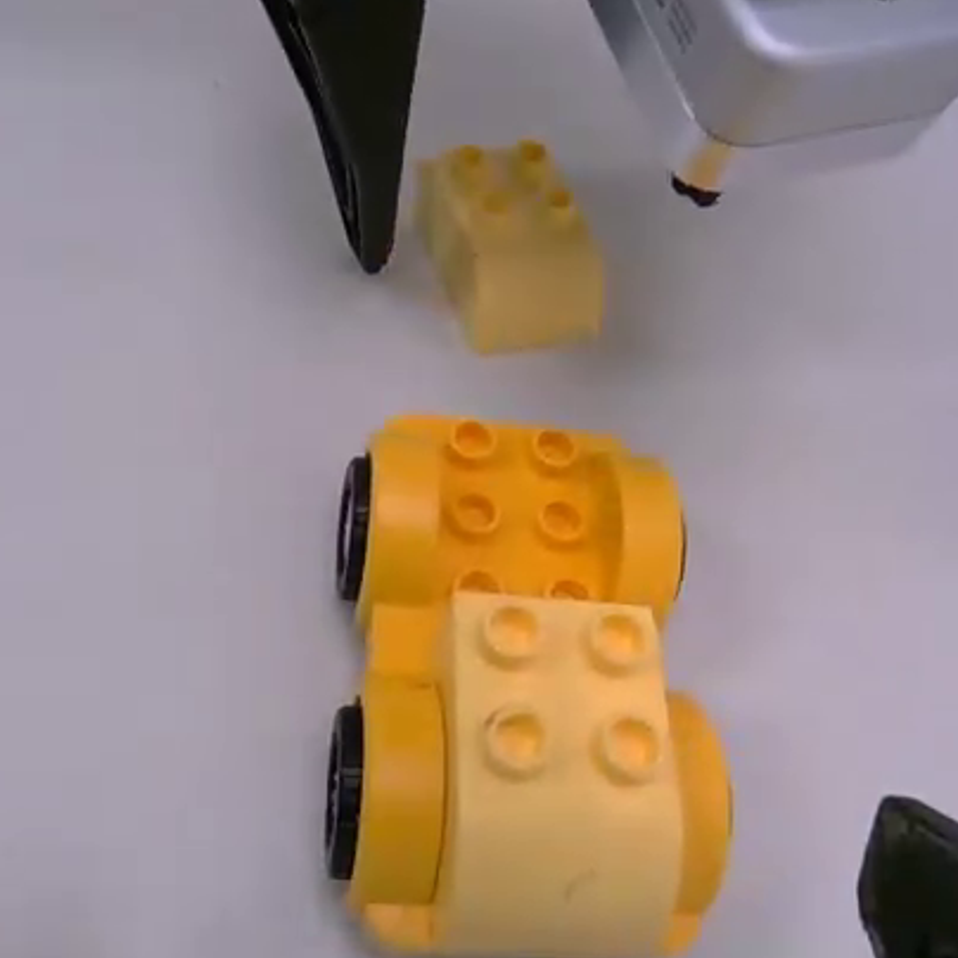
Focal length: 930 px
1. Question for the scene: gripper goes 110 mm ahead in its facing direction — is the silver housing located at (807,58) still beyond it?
no
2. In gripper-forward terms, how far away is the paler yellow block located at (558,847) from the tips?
approx. 0.024 m
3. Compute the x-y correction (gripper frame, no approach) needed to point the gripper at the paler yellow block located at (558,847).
right: 0.020 m; down: 0.023 m
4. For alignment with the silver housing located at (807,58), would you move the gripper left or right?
right
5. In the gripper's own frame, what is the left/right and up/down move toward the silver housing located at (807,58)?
right: 0.048 m; up: 0.074 m
